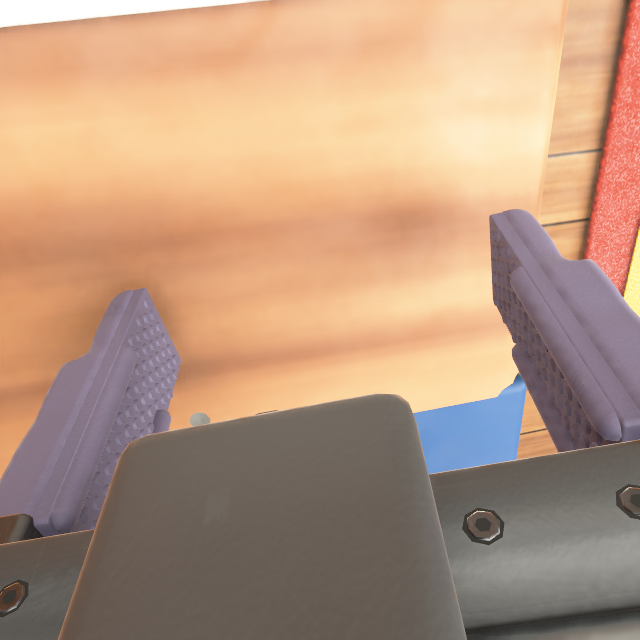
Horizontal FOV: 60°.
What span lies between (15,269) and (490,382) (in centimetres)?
16.7

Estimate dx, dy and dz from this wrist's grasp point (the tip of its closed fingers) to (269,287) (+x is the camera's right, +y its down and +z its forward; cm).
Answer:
(-1.7, -0.3, 1.7)

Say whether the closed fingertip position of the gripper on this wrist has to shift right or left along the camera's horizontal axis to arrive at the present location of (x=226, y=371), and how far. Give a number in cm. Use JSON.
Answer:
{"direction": "left", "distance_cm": 3.2}

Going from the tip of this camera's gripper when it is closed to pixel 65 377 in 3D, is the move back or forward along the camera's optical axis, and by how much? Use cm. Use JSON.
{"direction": "back", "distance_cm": 3.2}

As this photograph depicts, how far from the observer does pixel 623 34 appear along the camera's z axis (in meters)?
0.90

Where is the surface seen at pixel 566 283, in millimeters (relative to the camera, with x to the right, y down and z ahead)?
(50, -7, 113)

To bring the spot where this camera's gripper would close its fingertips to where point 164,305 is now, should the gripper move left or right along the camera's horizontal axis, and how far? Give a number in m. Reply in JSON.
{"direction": "left", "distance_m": 0.049}

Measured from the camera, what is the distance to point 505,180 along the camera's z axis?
0.575 ft

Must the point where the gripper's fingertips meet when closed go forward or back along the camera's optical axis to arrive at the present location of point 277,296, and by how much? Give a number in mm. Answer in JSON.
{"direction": "forward", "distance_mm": 19}

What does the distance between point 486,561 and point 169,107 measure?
5.16 inches

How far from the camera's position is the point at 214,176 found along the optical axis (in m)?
0.16

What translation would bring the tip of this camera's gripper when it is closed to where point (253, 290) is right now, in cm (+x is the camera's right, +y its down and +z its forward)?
(-2.2, -0.2, 1.7)

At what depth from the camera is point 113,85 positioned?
0.14 metres

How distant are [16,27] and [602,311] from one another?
0.14 metres

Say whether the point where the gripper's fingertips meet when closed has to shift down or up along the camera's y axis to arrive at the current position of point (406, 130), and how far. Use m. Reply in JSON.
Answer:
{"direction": "up", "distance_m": 0.048}

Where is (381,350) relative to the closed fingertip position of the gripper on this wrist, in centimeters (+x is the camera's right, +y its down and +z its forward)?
(2.1, 1.9, 3.8)

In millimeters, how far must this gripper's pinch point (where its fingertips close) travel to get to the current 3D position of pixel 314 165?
37

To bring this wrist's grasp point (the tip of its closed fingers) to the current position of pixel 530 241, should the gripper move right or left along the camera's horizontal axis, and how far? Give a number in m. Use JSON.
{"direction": "right", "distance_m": 0.048}

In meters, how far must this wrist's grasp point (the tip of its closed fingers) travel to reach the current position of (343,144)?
0.04

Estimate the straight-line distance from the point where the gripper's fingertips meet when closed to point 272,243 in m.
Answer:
0.02
